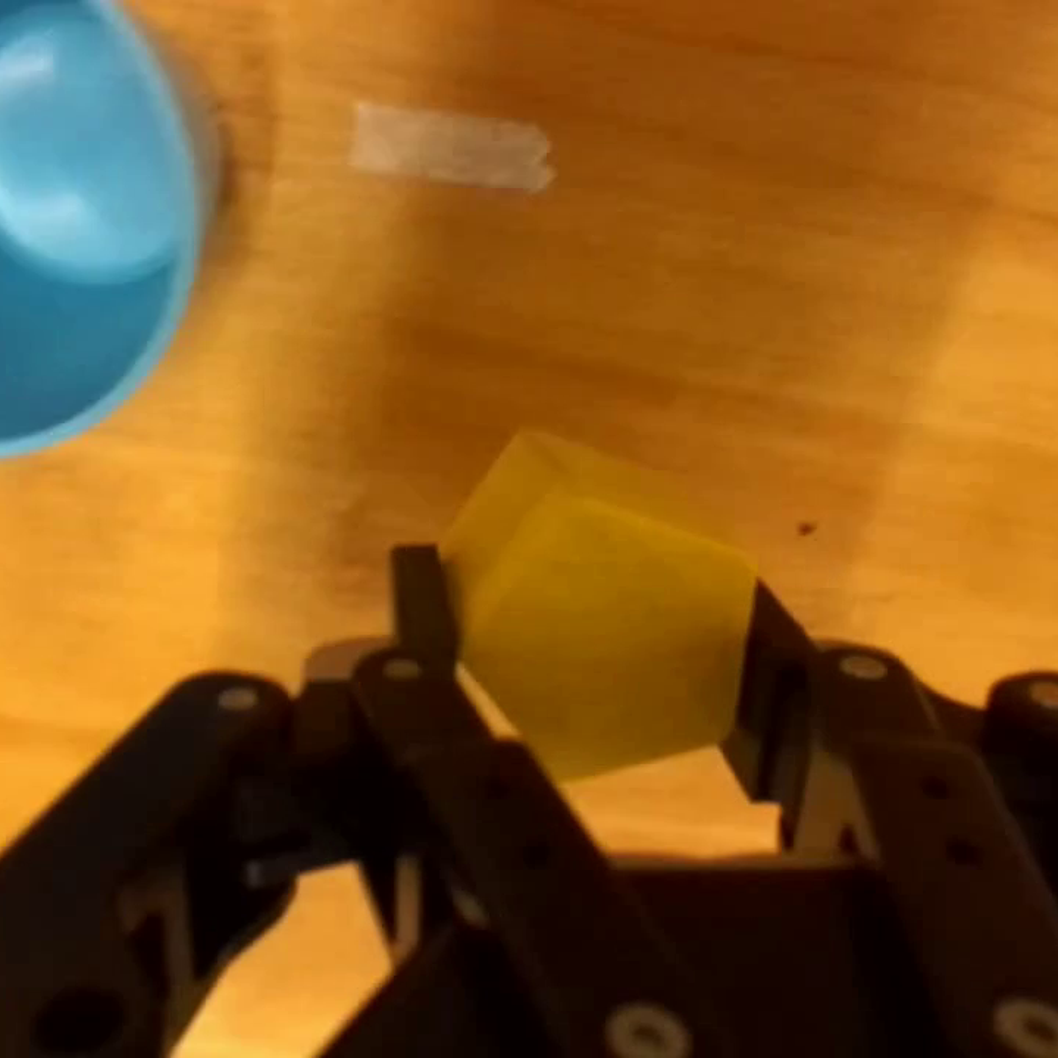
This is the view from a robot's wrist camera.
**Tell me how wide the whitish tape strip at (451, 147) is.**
14 millimetres

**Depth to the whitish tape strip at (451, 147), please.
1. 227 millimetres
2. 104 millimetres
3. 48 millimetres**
1

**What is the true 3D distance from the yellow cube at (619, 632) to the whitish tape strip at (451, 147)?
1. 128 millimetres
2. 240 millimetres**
1

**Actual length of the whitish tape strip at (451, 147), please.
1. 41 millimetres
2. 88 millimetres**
1

